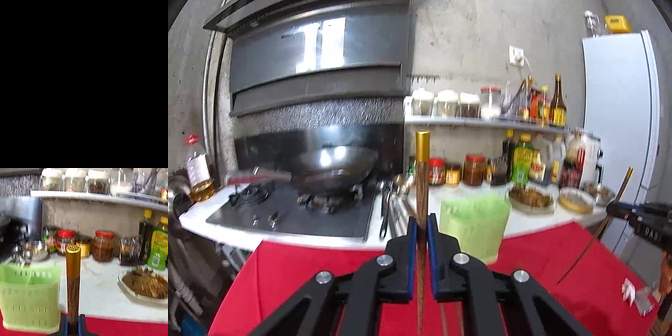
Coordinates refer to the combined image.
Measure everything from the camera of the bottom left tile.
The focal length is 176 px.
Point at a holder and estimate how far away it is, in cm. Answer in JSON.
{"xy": [27, 297], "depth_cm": 35.0}
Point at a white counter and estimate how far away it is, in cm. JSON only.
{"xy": [97, 283], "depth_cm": 61.2}
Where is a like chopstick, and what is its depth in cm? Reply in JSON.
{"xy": [72, 288], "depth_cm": 9.5}
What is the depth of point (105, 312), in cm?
47.3
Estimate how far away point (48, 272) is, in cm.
40.3
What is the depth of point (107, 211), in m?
0.728
